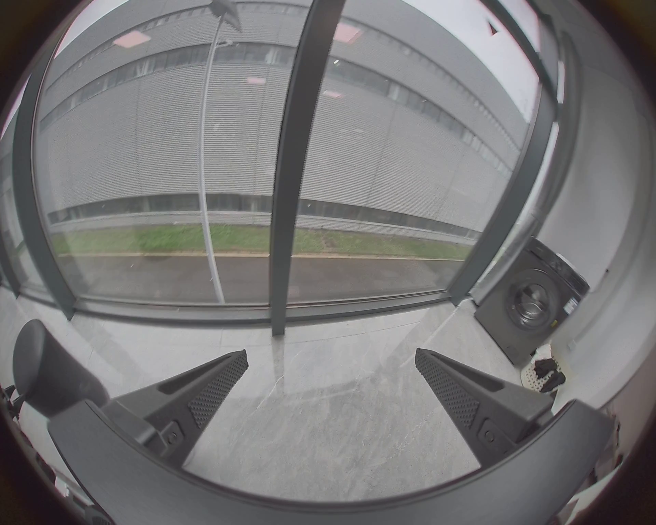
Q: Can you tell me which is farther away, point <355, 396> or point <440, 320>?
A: point <440, 320>
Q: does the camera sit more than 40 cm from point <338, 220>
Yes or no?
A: yes
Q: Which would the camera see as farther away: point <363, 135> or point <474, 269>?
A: point <474, 269>
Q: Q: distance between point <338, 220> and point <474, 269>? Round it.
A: about 119 cm
